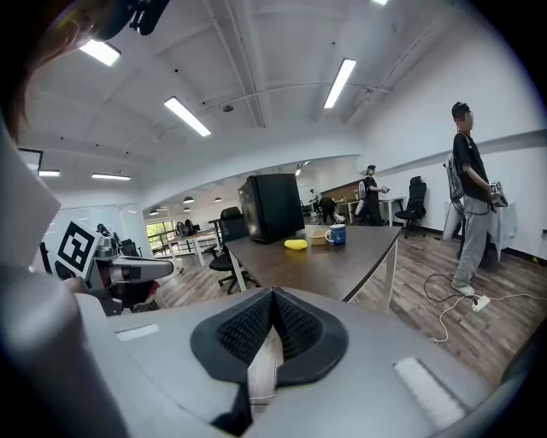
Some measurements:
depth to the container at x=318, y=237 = 70.4 cm
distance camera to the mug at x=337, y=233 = 62.4 cm
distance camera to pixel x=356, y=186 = 403.9 cm
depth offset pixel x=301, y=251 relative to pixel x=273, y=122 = -262.3 cm
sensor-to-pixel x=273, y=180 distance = 95.4 cm
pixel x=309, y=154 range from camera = 344.4 cm
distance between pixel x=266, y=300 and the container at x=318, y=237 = 66.0 cm
